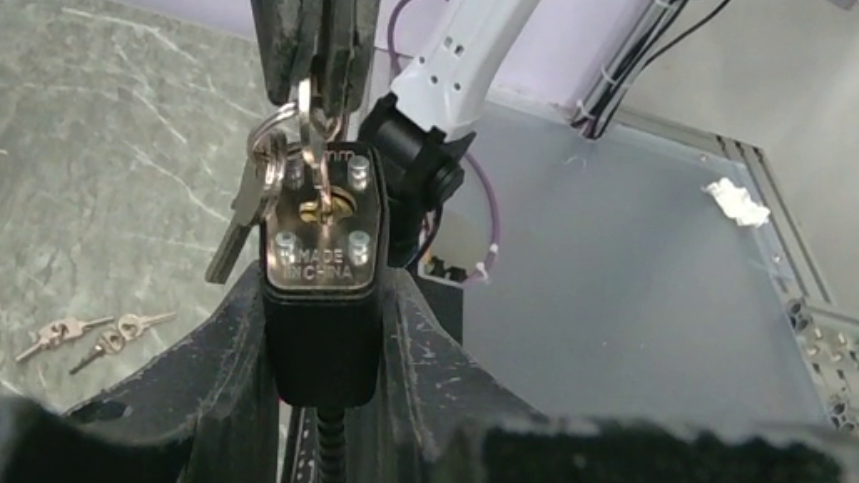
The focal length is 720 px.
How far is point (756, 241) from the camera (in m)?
0.845
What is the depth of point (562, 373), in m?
0.622
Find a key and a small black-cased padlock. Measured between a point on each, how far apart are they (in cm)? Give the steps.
Key: at (264, 166), depth ≈ 11.8 cm
Small black-cased padlock: at (325, 249), depth ≈ 11.2 cm
Difference across the image ≈ 1.7 cm
Depth difference = 11.8 - 11.2 = 0.6 cm
Total distance = sqrt(difference across the image^2 + depth difference^2) = sqrt(1.7^2 + 0.6^2) = 1.8 cm
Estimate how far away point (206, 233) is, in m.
0.616
